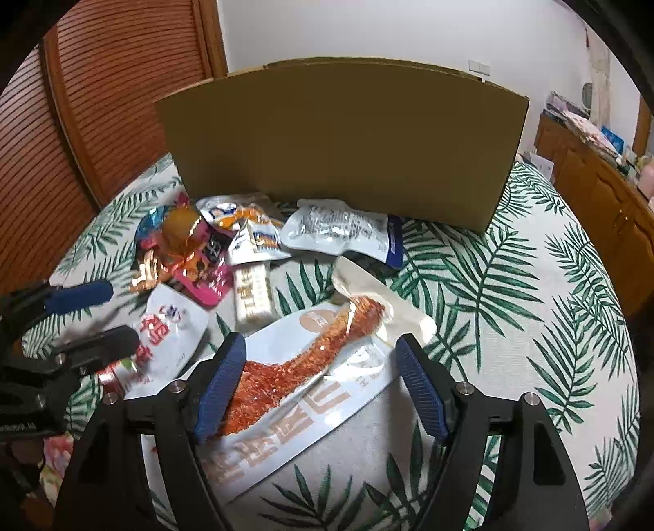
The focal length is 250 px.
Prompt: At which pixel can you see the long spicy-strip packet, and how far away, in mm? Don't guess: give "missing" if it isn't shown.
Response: 294,392, 106 millimetres

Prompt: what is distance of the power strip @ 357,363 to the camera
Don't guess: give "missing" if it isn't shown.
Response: missing

